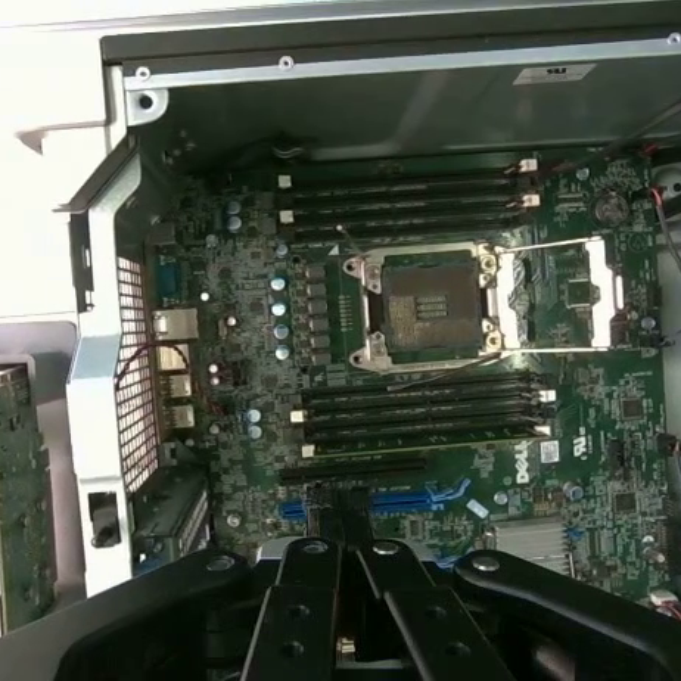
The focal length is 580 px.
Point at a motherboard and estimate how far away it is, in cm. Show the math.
Pixel: (422, 333)
Edges: (396, 160), (420, 545)
Apparent size = √((420 − 396)² + (545 − 160)²) = 386 px
Real size ≈ 23.5 cm
Depth = focal length × real size / apparent size = 580 × 23.5 / 386 = 35.3 cm
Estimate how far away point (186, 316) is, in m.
0.32
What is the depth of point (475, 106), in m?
0.27
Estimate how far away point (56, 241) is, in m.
0.37
